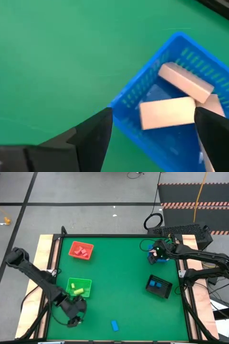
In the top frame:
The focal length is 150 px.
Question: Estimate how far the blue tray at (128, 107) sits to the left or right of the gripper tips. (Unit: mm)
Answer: 21 mm to the left

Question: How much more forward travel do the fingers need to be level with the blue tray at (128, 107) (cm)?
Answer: 5.3 cm

